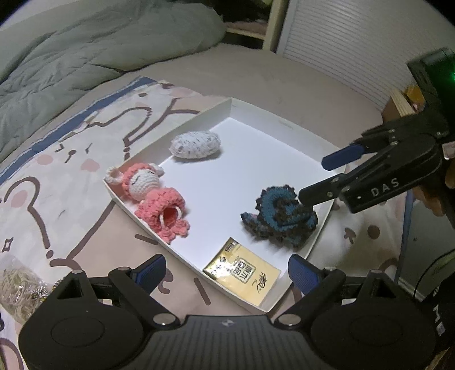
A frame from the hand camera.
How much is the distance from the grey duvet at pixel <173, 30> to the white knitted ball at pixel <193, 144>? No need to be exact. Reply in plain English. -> The distance of the grey duvet at pixel <173, 30> from the white knitted ball at pixel <193, 144> is about 812 millimetres.
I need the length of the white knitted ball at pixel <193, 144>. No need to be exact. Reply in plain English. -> The true length of the white knitted ball at pixel <193, 144>, not its pixel size, is 83 millimetres.
